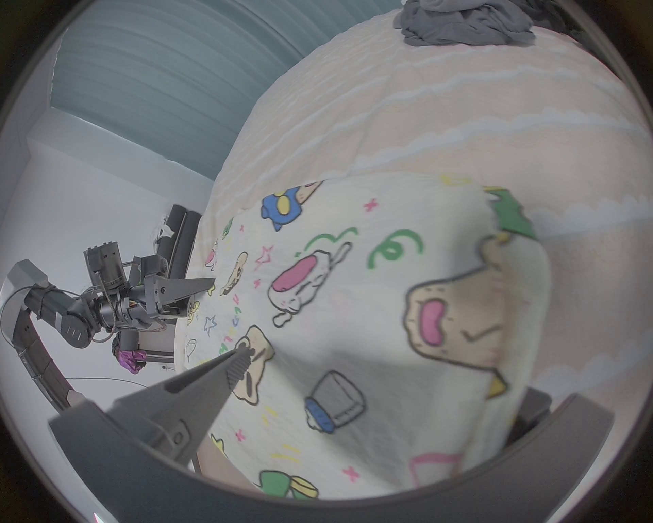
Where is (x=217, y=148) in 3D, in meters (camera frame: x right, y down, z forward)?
(-1.118, -1.165, 1.445)

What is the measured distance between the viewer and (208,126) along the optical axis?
46.80 inches

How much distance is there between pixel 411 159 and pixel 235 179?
0.41 meters

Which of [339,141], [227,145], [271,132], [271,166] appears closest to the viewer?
[339,141]

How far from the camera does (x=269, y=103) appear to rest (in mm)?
516

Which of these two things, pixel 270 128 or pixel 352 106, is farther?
pixel 270 128

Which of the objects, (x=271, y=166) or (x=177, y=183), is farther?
(x=177, y=183)

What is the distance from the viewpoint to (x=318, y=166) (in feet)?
0.55

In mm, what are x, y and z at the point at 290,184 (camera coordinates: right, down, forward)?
(-41, -89, 193)

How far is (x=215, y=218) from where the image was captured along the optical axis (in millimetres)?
384

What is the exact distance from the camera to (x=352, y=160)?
0.14 m

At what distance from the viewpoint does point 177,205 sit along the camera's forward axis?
4.847 ft

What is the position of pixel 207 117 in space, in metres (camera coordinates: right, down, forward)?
(-1.059, -1.275, 1.101)

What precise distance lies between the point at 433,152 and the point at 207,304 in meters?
0.29

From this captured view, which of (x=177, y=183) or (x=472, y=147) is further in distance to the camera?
(x=177, y=183)

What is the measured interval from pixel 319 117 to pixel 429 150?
0.19 m

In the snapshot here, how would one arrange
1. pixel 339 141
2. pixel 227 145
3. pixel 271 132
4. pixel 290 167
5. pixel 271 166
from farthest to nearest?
pixel 227 145
pixel 271 132
pixel 271 166
pixel 290 167
pixel 339 141

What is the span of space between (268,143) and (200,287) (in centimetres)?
29.9

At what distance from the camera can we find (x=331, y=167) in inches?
6.08

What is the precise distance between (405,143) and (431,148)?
0.02 m

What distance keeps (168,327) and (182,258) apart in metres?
0.76

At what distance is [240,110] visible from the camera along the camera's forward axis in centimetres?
112.1

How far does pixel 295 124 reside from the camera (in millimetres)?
253
